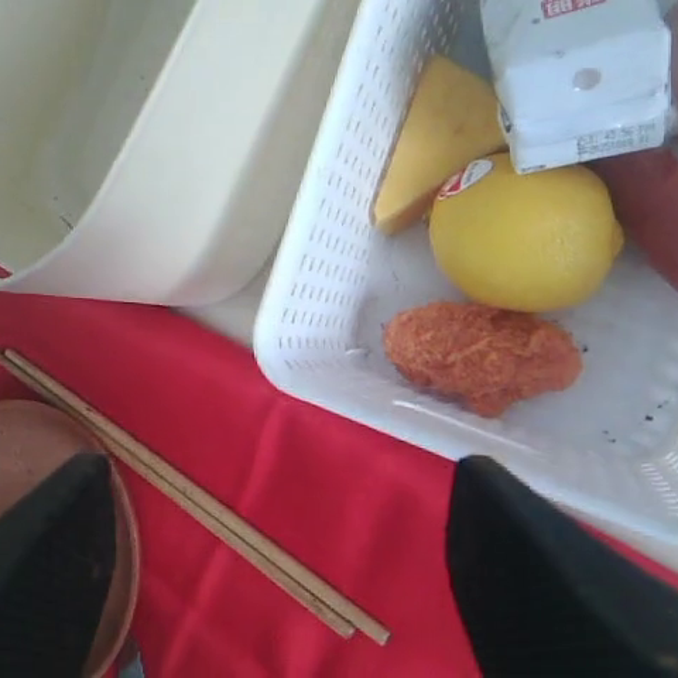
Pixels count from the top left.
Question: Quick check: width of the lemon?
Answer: 6.6 centimetres.

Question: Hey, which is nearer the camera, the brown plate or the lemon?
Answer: The lemon.

